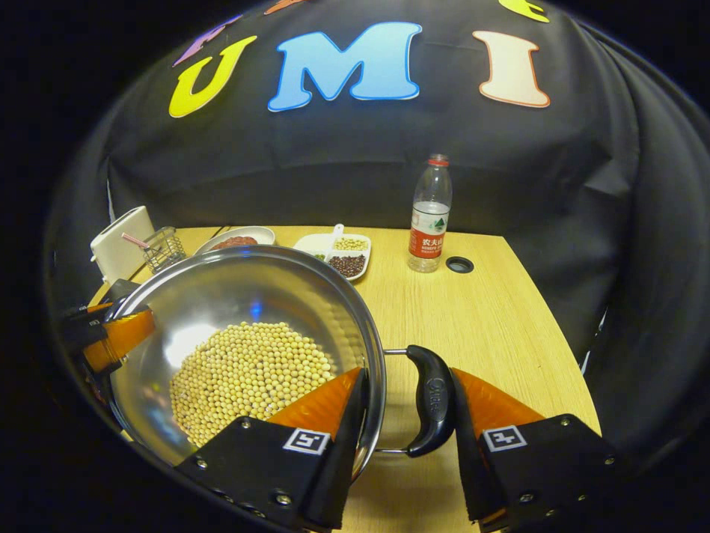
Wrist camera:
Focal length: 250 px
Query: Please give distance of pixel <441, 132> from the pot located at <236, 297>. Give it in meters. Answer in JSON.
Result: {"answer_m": 0.494}
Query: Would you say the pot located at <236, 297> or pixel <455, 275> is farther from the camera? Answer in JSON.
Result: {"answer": "pixel <455, 275>"}
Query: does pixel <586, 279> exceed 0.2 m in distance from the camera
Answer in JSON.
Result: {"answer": true}
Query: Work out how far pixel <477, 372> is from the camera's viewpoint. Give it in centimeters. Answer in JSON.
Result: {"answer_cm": 22.6}
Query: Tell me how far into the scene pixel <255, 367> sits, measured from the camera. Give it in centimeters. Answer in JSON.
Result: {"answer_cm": 18.6}
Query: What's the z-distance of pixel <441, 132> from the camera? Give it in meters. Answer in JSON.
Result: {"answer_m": 0.405}
